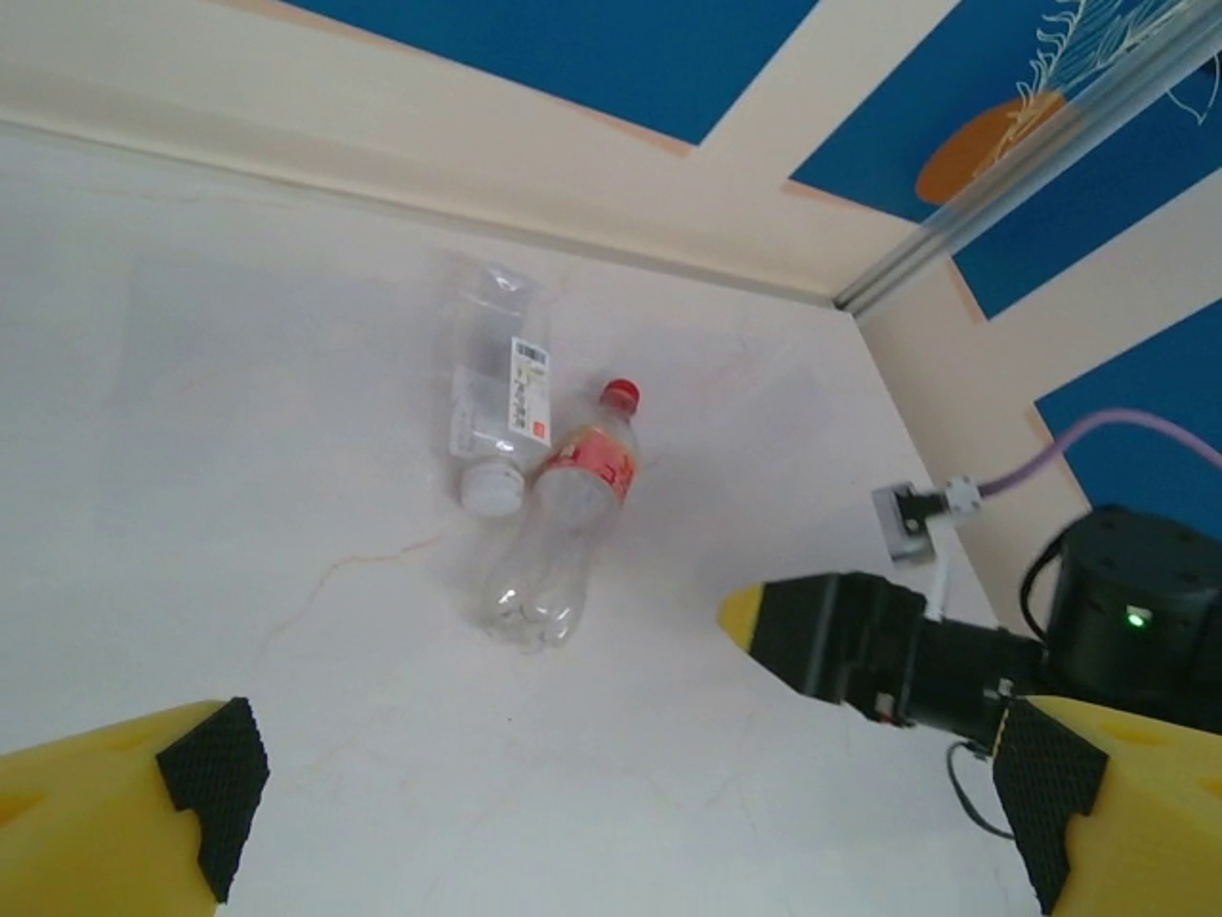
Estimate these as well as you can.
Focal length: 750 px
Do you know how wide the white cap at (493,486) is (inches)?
approx. 1.6 inches
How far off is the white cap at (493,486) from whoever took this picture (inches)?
approx. 19.2 inches
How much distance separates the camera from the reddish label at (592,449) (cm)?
approx. 52.5 centimeters
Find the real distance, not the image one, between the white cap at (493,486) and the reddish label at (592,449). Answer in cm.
approx. 7.8 centimeters
